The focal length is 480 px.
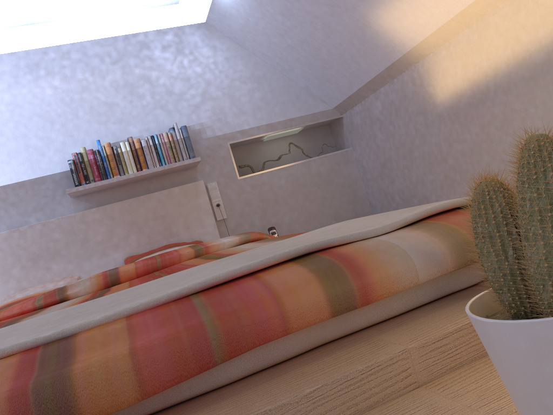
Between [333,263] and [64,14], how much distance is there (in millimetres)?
3410

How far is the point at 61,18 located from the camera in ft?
11.3

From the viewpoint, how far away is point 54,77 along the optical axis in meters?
3.41

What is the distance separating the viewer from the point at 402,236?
820 millimetres

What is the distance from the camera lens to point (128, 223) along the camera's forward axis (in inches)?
132

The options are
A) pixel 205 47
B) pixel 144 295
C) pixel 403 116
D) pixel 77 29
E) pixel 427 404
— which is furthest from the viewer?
pixel 205 47

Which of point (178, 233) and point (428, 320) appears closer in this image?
point (428, 320)

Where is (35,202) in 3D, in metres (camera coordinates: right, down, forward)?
(-1.65, -0.03, 3.28)

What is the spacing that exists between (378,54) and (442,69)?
1.51ft

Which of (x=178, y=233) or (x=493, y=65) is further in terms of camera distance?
(x=178, y=233)

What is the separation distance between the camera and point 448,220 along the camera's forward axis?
2.81ft

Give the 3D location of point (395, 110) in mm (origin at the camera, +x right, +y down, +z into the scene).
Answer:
(822, -672, 3322)

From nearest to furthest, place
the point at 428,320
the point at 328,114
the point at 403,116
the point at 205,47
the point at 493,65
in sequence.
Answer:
the point at 428,320, the point at 493,65, the point at 403,116, the point at 205,47, the point at 328,114

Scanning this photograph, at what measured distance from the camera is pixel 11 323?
1.35m

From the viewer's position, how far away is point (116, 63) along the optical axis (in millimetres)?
3543

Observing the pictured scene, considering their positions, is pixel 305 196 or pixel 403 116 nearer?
pixel 403 116

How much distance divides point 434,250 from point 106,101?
3222 millimetres

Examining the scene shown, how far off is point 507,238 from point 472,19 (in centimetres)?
239

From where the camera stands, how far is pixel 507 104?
2.42m

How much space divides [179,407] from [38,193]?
10.0 feet

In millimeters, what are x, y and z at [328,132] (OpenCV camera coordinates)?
(464, -678, 4309)

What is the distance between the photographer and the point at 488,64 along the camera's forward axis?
246cm

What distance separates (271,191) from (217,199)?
44 cm
